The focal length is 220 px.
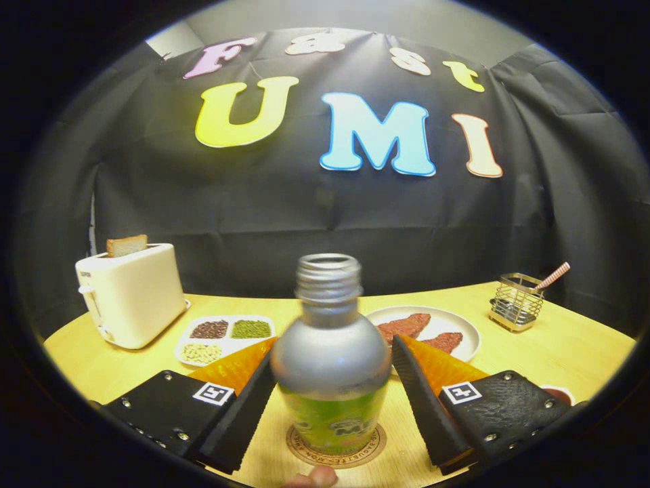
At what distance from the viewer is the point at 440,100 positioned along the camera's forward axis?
1.783ft

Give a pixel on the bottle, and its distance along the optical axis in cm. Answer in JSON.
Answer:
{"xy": [332, 366], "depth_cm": 9.0}

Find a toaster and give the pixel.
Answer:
(131, 295)

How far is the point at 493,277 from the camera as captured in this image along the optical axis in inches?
24.46

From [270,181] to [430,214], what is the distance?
437 millimetres

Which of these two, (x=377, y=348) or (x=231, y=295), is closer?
(x=377, y=348)

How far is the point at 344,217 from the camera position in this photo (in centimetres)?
54.1

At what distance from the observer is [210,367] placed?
9.1 cm

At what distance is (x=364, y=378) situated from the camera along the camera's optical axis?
89mm

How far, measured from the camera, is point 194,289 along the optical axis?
52.1cm

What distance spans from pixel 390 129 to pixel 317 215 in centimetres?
35.2

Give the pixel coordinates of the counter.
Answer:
(571, 352)

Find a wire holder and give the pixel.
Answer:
(515, 302)

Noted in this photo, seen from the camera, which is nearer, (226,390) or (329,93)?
(226,390)

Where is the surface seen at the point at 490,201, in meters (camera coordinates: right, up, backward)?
(0.557, 0.174, -0.590)

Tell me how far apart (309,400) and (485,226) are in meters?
0.76

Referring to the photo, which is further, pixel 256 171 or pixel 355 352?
pixel 256 171

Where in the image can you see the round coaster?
(340,462)

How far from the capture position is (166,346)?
245 millimetres

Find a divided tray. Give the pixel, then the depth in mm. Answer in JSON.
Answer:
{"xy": [226, 335], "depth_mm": 291}

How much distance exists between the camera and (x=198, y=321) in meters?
0.33

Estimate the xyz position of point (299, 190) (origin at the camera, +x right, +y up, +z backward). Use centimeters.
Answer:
(-6.3, 14.8, -52.4)

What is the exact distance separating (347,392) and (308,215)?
477 mm
